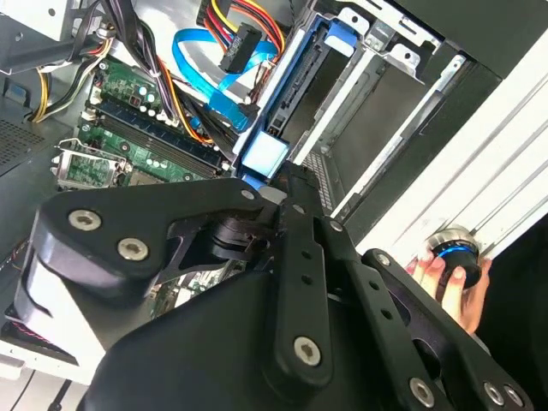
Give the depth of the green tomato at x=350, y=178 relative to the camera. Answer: I can't spot any green tomato.
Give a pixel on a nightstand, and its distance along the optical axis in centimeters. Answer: I can't answer that: there isn't a nightstand in the photo.
